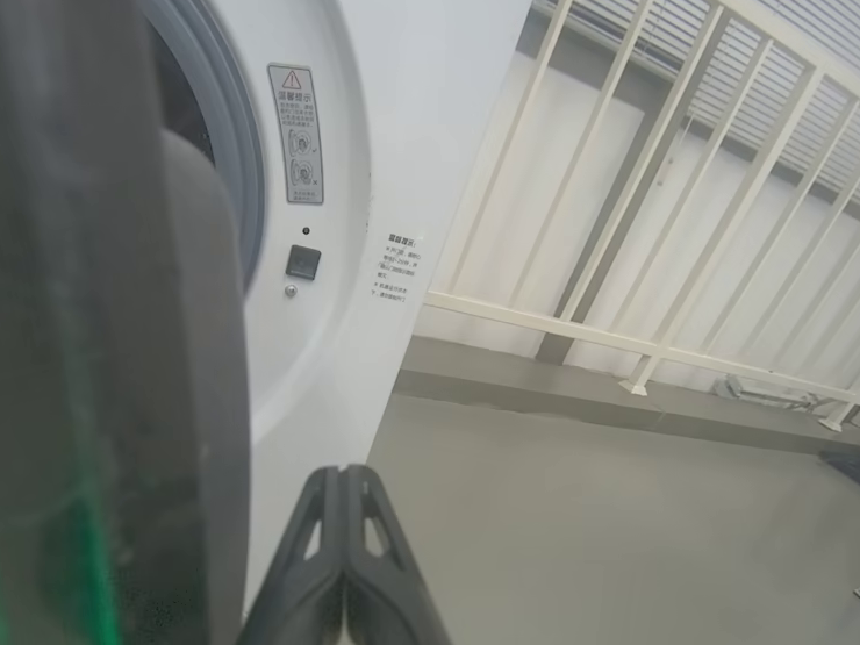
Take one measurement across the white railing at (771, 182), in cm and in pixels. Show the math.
Actual size ≈ 73.0 cm
Edges: (687, 364), (830, 55)
Size in the image = √((830 - 687)² + (364 - 55)²) = 340 px
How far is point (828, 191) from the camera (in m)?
1.340
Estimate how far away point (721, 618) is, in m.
0.912
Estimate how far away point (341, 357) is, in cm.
42.2
